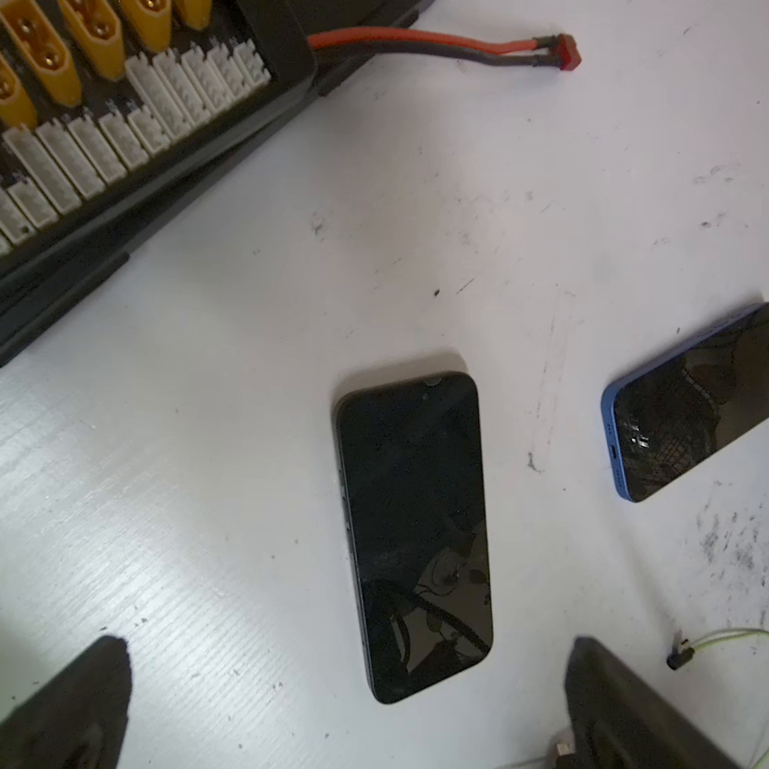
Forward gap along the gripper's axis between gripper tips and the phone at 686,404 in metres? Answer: 0.180 m
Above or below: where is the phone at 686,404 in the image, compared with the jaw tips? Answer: above
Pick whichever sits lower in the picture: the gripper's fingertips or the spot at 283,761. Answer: the spot at 283,761
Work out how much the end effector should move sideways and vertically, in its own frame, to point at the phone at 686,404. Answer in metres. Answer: right 0.202 m, down 0.034 m
